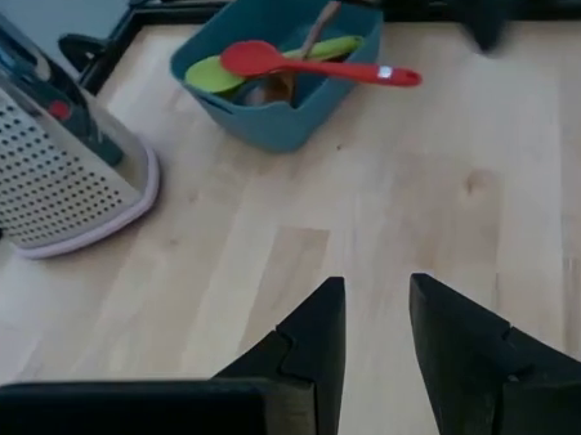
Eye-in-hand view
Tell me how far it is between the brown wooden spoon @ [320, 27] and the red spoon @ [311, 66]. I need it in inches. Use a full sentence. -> A straight line from the brown wooden spoon @ [320, 27] to the red spoon @ [311, 66] would be 2.1 inches long.
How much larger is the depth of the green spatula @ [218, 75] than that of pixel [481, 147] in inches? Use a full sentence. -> Taking pixel [481, 147] as the reference, the green spatula @ [218, 75] is farther away by 2.2 inches.
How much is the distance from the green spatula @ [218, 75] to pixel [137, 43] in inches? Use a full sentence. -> From the green spatula @ [218, 75] to pixel [137, 43] it is 9.6 inches.
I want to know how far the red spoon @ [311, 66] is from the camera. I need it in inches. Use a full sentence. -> In this image, the depth of the red spoon @ [311, 66] is roughly 15.5 inches.
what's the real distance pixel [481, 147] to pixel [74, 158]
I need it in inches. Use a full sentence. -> The estimated distance from pixel [74, 158] to pixel [481, 147] is 13.8 inches.
